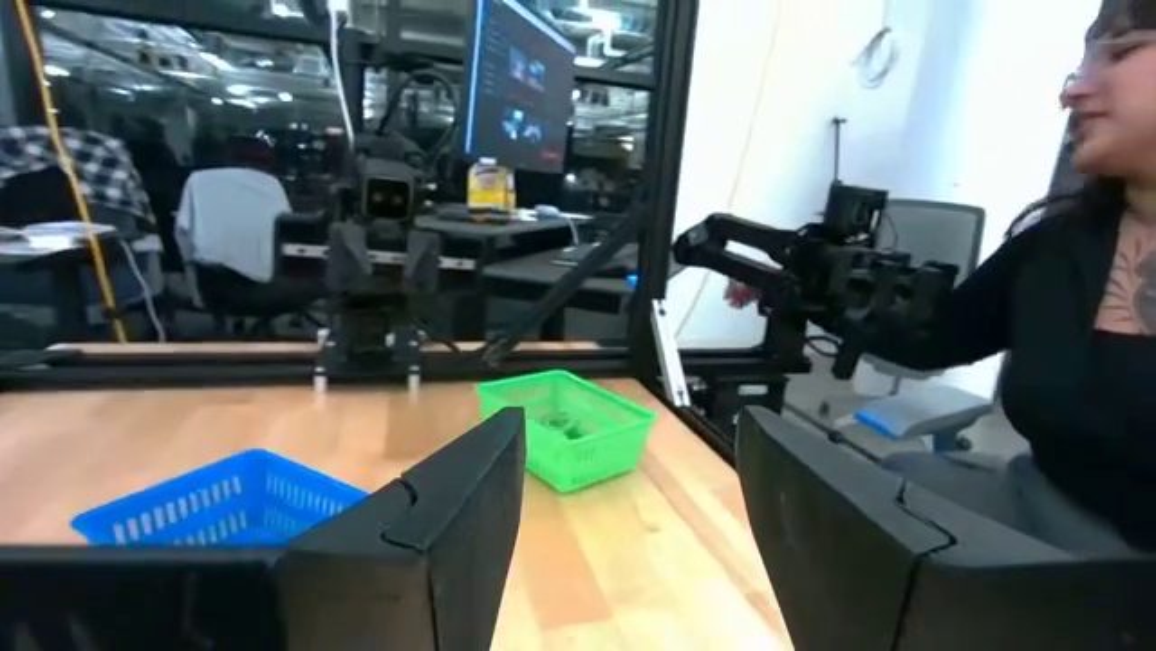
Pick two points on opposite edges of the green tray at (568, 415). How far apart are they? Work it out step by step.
Actual size ≈ 17.1 cm
Opposite edges: (478, 393), (636, 465)
Apparent size = √((636 - 478)² + (465 - 393)²) = 174 px
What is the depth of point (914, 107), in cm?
321.6
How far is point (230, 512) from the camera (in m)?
0.414
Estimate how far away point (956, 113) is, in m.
3.018
